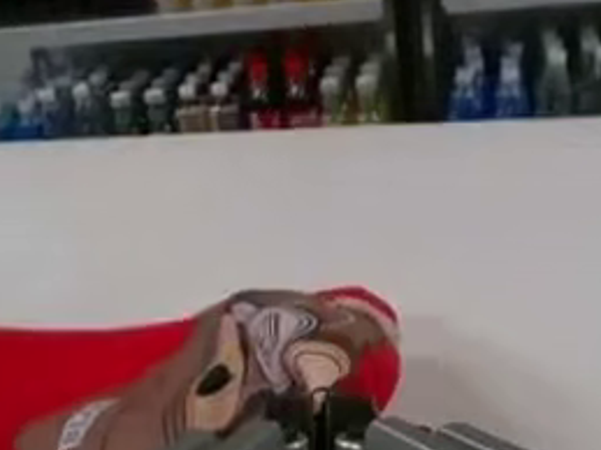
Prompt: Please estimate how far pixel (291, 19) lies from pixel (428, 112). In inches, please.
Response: 11.6 in.

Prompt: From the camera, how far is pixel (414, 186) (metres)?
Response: 0.563 m.

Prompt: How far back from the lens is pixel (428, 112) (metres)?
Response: 1.396 m.

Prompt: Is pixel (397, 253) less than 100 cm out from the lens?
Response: Yep.

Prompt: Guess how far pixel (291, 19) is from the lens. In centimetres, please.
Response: 141.0 cm.

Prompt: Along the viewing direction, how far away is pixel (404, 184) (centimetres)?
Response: 56.6 cm.

